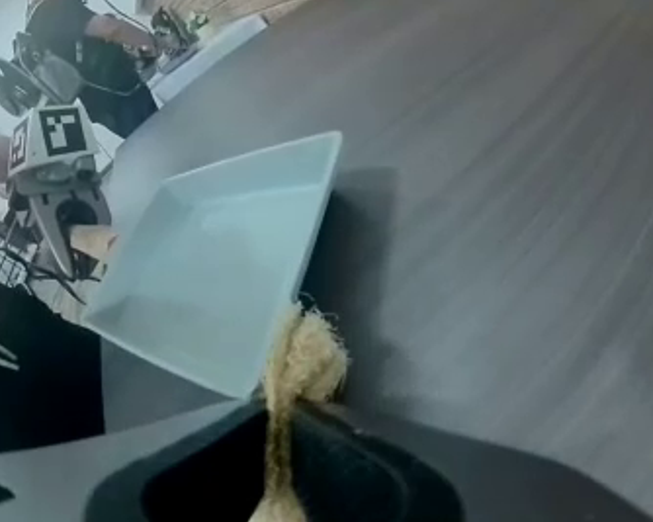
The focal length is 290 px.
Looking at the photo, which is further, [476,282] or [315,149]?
[315,149]

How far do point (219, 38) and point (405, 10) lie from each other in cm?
110.6

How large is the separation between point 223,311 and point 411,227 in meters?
0.128

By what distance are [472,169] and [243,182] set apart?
0.569 feet

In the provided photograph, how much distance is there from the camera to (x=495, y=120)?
185mm

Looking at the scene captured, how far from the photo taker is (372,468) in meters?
0.067

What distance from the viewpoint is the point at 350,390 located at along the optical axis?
0.437 ft

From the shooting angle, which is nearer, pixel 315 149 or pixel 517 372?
pixel 517 372

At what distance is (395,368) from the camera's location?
0.131 meters

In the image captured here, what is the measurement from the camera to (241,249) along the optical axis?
0.689 ft

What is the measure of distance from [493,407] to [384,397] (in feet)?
0.150

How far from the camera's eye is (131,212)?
0.356 metres

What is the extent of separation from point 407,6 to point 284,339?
1.672 ft

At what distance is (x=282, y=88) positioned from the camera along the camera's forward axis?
0.358m

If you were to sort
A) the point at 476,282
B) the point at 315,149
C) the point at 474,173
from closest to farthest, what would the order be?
the point at 476,282
the point at 474,173
the point at 315,149

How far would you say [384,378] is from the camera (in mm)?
131

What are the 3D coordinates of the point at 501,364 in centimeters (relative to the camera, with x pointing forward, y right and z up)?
(11.5, 7.4, -4.3)

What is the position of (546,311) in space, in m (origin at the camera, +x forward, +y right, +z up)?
(0.118, 0.097, -0.022)

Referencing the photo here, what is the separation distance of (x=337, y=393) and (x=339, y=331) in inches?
1.23

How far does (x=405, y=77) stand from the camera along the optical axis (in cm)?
25.7

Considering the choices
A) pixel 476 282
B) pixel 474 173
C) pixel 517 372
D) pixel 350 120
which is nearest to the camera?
pixel 517 372

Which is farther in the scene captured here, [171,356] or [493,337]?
[171,356]

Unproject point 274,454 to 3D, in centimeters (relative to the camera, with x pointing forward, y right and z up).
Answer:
(10.1, -1.8, -7.5)
